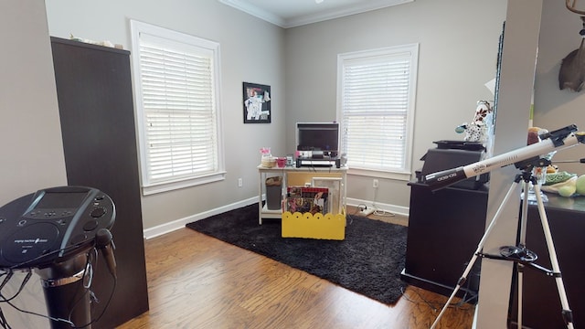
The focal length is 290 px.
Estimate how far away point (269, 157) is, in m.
3.258
